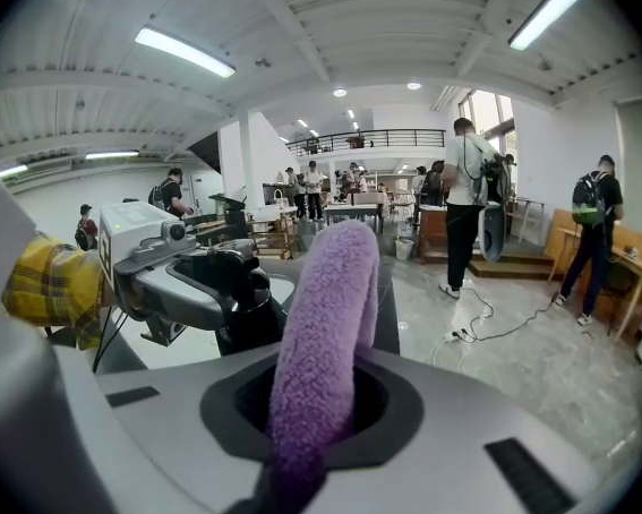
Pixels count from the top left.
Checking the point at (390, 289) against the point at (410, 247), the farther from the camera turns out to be the point at (410, 247).
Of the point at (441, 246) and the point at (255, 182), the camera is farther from the point at (255, 182).
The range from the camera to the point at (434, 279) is 1.84 metres.
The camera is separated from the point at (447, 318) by 1.23 metres.
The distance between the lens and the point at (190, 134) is 2.86 metres.
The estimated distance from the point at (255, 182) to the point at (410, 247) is 2.86 metres.
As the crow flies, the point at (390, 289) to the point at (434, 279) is 1.96 metres.
